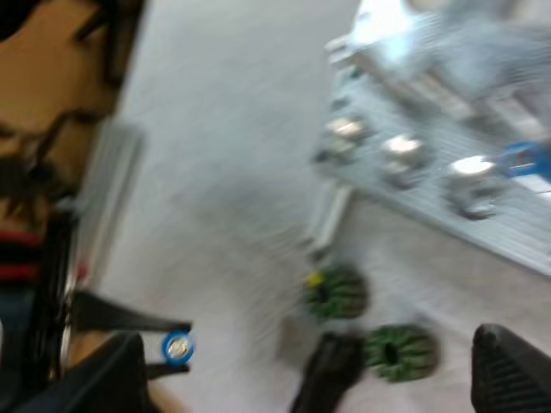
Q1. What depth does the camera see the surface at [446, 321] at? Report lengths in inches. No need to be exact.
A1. 15 in

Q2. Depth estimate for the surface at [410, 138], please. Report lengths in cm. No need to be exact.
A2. 36 cm

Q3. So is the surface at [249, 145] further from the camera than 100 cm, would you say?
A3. No

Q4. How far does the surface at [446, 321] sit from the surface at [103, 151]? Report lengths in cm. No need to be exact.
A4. 47 cm

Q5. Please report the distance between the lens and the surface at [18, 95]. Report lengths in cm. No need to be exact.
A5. 185 cm

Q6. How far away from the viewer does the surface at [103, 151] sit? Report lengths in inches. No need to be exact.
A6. 26 in

